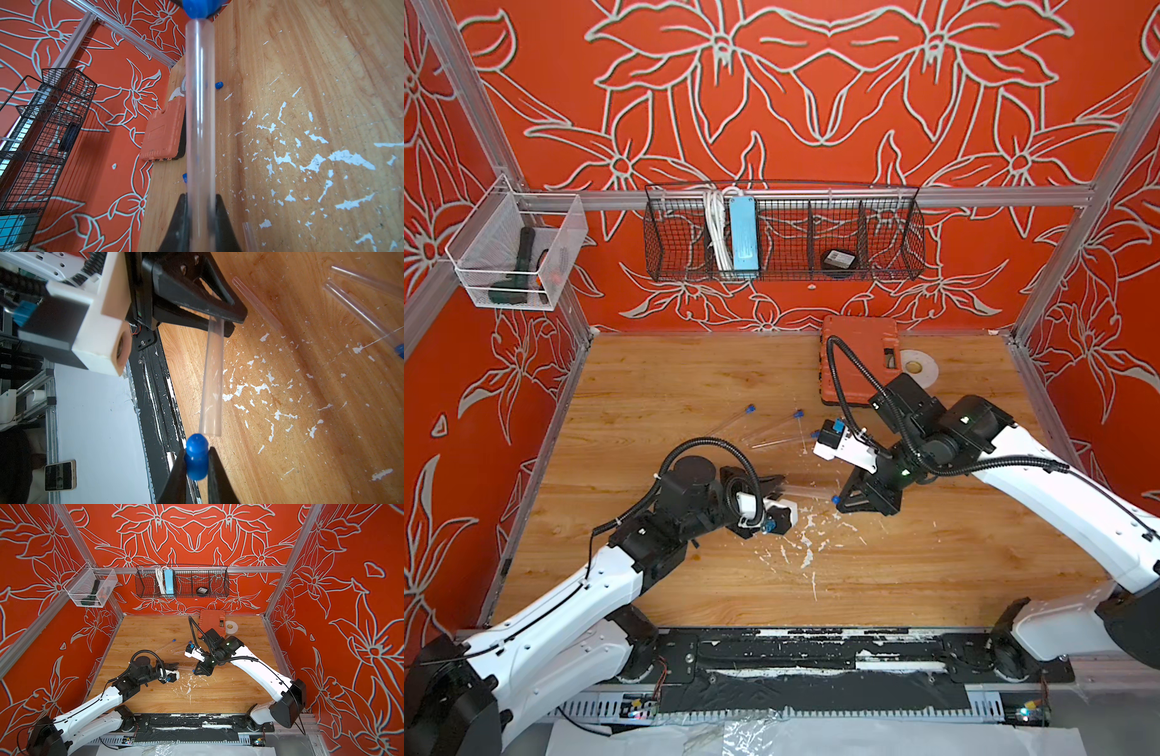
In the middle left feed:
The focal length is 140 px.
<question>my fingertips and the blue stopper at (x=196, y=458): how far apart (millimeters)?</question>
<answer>14 mm</answer>
